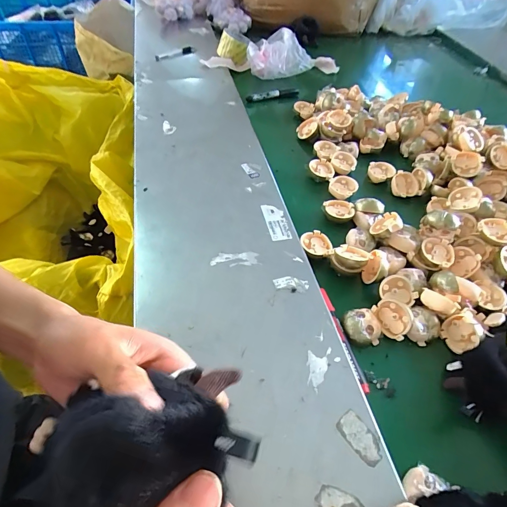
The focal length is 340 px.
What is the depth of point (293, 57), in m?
0.869
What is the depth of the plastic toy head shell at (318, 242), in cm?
51.5
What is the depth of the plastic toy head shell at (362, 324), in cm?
43.8
